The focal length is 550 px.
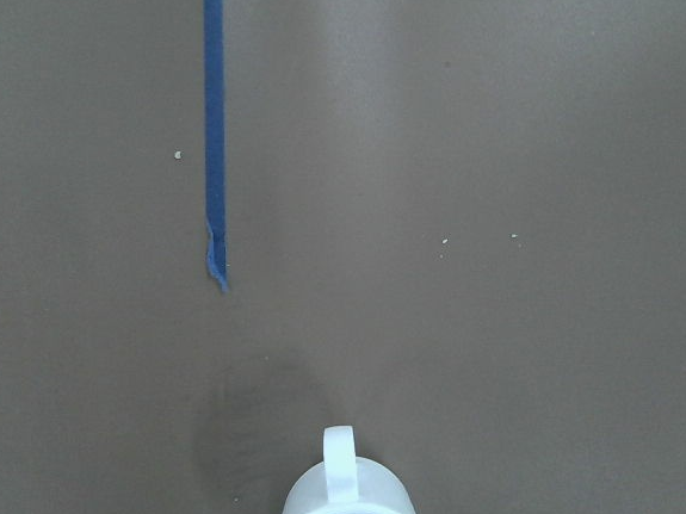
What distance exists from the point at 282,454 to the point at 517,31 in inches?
9.88

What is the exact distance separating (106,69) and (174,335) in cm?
14.1

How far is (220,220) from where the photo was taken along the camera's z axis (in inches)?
11.22

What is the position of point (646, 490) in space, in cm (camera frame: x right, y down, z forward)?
(15.9, 12.3, 28.7)

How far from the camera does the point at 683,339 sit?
0.946 ft

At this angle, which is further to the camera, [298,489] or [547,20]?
[547,20]

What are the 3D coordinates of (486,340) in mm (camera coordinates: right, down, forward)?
(74, 43, 287)

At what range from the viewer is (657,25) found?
291mm

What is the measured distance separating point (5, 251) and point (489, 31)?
27.3cm

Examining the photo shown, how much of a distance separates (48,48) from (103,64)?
0.097ft

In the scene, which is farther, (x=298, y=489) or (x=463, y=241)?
(x=463, y=241)

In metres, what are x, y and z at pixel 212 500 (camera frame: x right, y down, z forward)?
(-0.066, 0.125, 0.282)

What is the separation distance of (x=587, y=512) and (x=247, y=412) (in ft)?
0.605

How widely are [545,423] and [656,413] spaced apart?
0.059 meters

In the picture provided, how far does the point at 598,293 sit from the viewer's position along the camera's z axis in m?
0.288

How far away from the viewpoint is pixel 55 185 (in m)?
0.284

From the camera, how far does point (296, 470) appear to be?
0.283 meters

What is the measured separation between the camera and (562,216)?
0.946 feet

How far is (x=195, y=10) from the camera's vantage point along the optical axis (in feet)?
0.940

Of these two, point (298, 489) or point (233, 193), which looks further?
point (233, 193)

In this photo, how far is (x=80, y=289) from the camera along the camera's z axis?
28.3 cm
